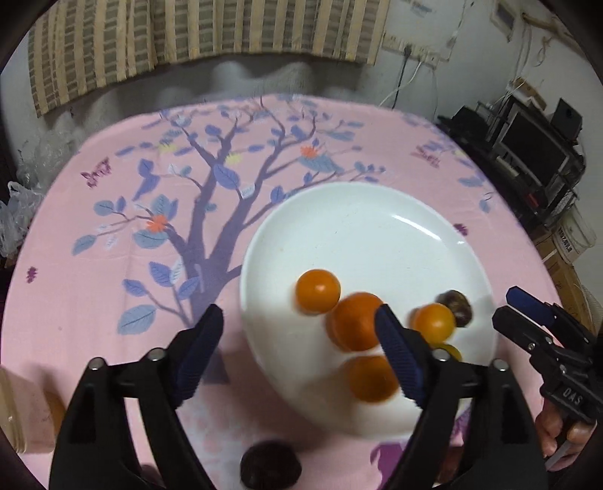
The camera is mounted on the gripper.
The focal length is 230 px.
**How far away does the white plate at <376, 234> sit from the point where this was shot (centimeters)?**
24.6 cm

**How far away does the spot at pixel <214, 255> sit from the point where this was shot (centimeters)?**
21.1 cm

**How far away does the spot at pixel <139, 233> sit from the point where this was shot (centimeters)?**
21.4 cm

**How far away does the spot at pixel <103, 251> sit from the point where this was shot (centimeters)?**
19.1 cm

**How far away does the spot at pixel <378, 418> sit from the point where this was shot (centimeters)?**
13.0 cm

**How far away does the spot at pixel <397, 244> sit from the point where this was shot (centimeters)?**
24.3 cm

